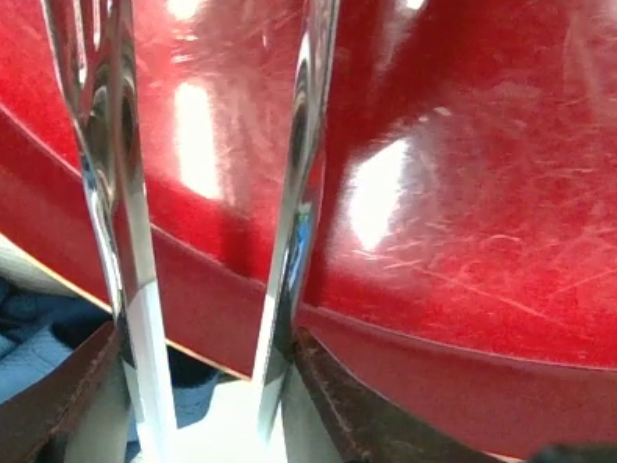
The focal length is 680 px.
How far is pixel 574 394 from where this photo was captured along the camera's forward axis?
0.18m

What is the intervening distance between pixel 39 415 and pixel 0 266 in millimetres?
168

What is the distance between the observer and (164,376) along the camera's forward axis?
0.14 metres

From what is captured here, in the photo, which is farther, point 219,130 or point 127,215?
point 219,130

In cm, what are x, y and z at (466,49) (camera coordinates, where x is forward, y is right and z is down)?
(12.2, 2.7, -3.1)

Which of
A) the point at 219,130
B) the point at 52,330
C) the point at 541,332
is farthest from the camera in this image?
the point at 52,330

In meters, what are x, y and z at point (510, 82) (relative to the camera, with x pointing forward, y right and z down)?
(0.125, 0.035, -0.026)

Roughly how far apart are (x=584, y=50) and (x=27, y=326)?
193mm

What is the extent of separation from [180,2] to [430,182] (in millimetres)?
63

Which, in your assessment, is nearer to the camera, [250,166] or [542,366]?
[250,166]

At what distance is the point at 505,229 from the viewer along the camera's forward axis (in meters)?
0.15

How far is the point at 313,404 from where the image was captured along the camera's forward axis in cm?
9.4

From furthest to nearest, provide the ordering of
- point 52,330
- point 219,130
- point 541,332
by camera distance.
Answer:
point 52,330 → point 541,332 → point 219,130

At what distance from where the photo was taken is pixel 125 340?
0.12 meters

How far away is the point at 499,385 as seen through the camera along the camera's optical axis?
184 millimetres

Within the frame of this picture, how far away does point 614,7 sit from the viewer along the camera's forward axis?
0.11 meters

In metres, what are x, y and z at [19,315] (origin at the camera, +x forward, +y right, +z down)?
(0.234, -0.105, 0.030)

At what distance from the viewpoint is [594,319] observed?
167mm

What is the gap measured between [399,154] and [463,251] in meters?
0.03

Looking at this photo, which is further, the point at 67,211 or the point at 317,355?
the point at 67,211

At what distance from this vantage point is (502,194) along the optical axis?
146mm

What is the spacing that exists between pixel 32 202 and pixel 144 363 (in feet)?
0.21

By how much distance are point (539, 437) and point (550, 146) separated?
81 millimetres
